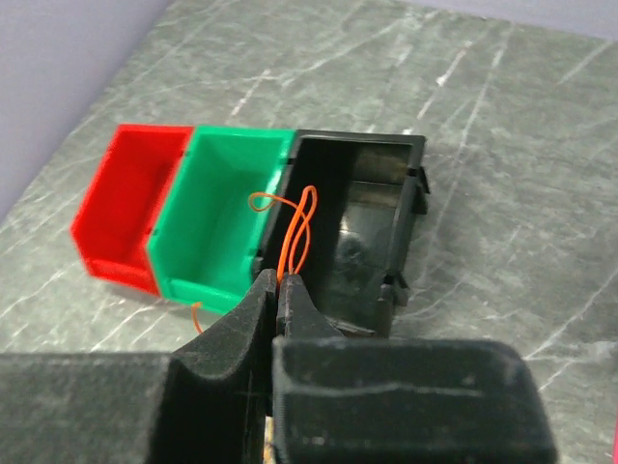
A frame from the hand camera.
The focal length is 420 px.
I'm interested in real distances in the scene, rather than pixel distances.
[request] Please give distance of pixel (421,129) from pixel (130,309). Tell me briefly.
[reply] About 38.5 cm.
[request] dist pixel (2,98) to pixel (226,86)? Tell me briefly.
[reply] About 33.2 cm.
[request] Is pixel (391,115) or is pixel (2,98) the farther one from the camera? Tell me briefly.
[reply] pixel (2,98)
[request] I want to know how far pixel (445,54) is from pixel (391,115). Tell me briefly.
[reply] Somewhere around 9.2 cm.
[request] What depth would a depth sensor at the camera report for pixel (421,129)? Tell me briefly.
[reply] I'd estimate 43.8 cm.
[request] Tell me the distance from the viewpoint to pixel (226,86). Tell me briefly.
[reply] Looks like 56.9 cm.
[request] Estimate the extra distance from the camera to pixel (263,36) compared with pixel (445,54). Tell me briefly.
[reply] 12.0 cm behind.
